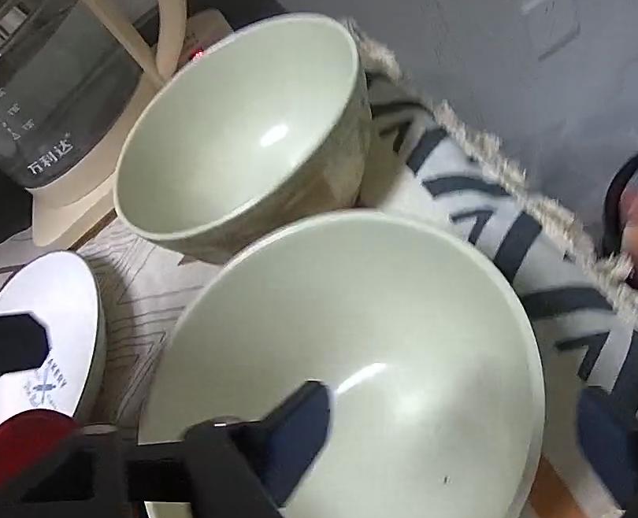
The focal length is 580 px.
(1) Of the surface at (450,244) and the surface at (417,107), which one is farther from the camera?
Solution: surface at (417,107)
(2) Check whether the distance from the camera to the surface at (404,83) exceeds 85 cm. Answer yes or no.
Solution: No
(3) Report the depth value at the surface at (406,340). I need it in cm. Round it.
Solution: 23
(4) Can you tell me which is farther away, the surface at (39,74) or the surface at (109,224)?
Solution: surface at (109,224)
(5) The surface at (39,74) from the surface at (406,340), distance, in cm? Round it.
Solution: 29
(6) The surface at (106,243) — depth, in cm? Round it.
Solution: 40
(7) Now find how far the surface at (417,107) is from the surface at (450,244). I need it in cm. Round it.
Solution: 16
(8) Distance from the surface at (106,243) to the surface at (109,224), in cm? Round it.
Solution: 2
